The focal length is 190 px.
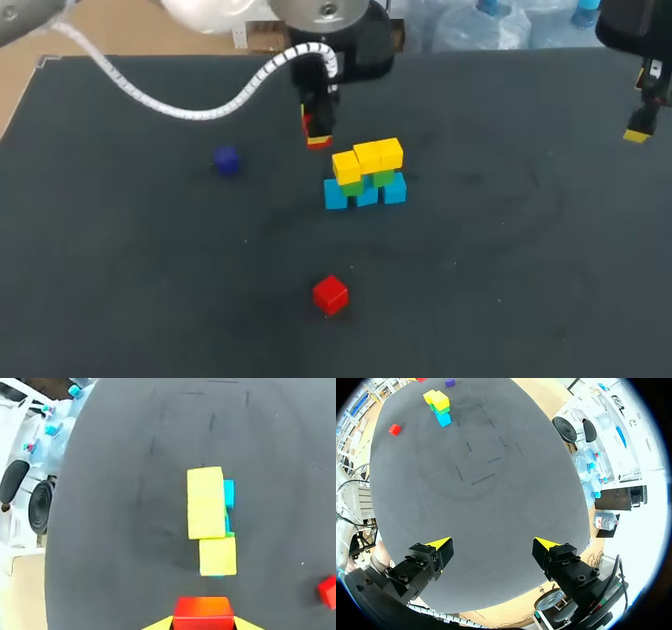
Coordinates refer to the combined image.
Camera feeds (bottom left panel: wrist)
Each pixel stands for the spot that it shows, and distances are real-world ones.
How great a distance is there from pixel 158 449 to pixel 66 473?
0.662 ft

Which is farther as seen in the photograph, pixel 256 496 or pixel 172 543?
pixel 172 543

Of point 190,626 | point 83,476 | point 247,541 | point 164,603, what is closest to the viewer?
point 190,626

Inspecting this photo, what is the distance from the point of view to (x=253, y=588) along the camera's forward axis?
0.211m

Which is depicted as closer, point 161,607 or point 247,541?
point 247,541

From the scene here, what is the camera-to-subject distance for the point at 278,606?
7.64 inches

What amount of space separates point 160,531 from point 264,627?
0.199m

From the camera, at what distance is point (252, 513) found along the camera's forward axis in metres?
0.228

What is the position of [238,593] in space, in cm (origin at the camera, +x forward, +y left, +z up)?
(21.7, -8.9, -11.4)

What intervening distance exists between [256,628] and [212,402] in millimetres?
306

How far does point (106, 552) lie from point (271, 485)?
261 millimetres

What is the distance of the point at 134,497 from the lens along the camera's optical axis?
0.948 ft

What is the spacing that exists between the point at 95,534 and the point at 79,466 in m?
0.139

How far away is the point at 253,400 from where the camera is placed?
25.5 centimetres

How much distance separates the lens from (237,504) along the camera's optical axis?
237mm

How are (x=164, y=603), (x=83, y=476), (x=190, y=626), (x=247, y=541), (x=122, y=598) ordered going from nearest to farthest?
(x=190, y=626)
(x=247, y=541)
(x=164, y=603)
(x=122, y=598)
(x=83, y=476)

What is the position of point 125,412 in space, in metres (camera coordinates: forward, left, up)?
(0.331, 0.085, 0.174)

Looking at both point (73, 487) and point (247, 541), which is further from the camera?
point (73, 487)

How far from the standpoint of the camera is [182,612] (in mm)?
94

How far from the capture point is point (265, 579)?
20.8cm

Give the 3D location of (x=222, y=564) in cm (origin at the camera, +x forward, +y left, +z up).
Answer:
(14.7, -4.4, -4.9)

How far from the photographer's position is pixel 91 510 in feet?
1.035
